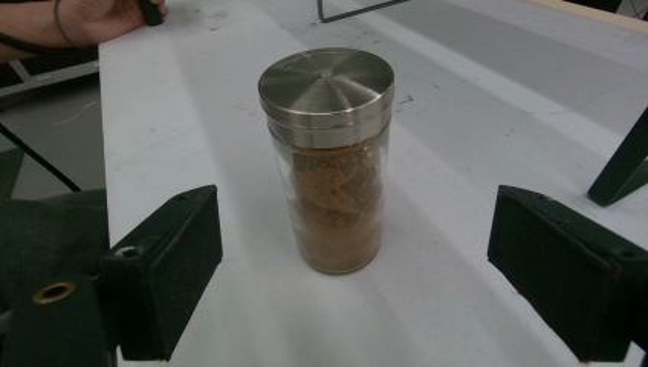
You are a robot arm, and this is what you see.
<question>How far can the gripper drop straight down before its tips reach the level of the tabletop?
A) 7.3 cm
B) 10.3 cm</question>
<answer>A</answer>
